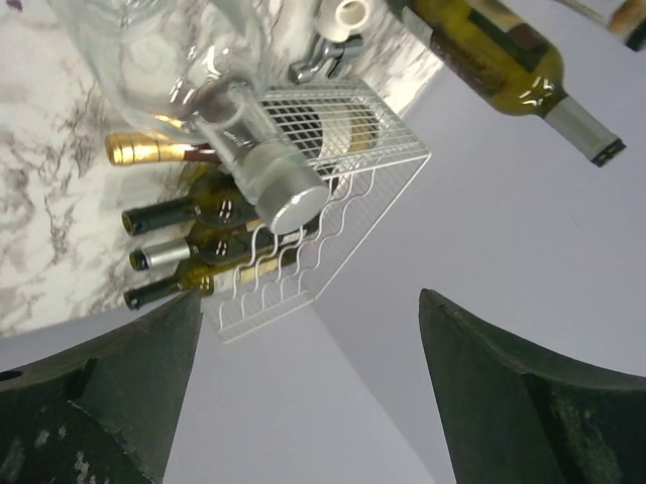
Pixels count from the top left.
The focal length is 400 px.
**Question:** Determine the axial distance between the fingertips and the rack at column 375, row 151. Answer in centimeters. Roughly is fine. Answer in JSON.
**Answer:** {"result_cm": 29}

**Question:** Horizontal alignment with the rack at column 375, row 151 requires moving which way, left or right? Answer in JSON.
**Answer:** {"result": "right"}

